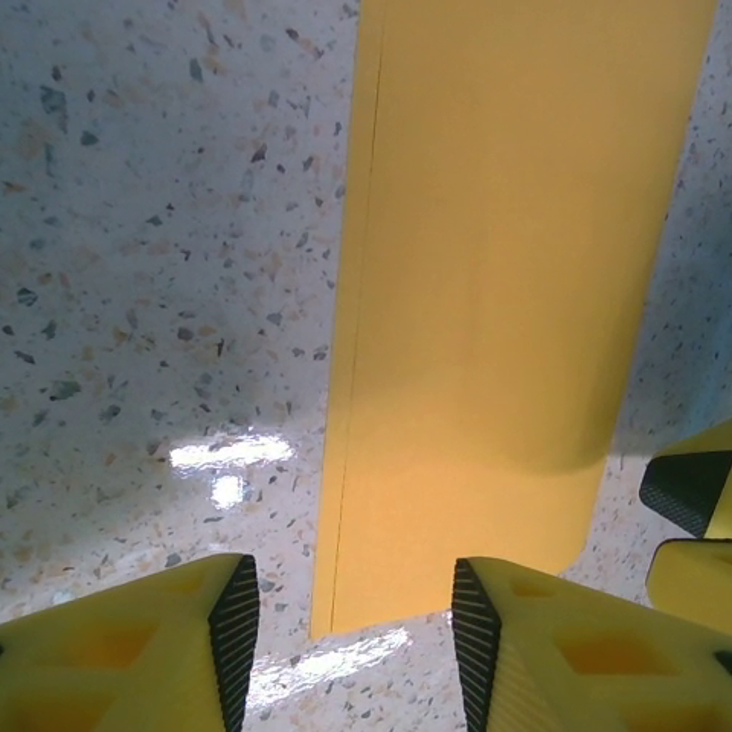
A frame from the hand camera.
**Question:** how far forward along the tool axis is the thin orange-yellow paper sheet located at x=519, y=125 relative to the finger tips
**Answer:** Approximately 6.7 cm.

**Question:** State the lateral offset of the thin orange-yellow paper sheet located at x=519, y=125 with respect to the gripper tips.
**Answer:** Around 3.4 cm to the right.

